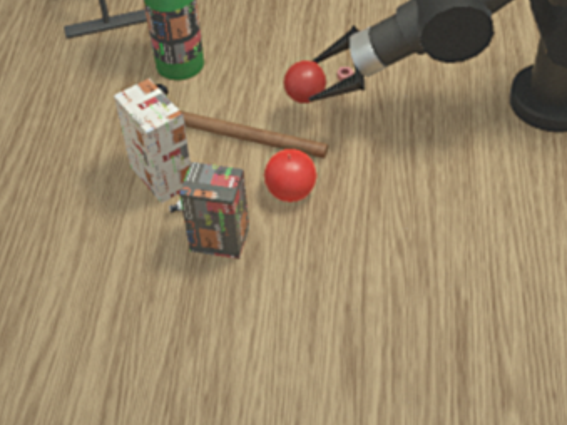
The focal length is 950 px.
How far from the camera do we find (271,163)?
1.441m

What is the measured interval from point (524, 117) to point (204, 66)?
563 millimetres

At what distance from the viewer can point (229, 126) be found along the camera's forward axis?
1.553m

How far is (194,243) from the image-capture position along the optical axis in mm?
1406

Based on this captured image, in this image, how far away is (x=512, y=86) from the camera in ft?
5.170

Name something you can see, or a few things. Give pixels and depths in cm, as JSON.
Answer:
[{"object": "box", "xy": [214, 209], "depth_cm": 133.3}, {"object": "bottle", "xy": [169, 0], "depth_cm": 152.7}]

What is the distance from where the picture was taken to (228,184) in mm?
1329

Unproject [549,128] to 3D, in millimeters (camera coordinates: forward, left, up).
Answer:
(1539, -433, 138)

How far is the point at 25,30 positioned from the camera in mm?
1767

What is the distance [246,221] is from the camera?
142.3cm

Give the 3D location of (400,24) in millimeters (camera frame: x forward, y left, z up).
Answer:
(1398, -174, 280)

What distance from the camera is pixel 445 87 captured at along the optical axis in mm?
1627

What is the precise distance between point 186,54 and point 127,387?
60.7 centimetres
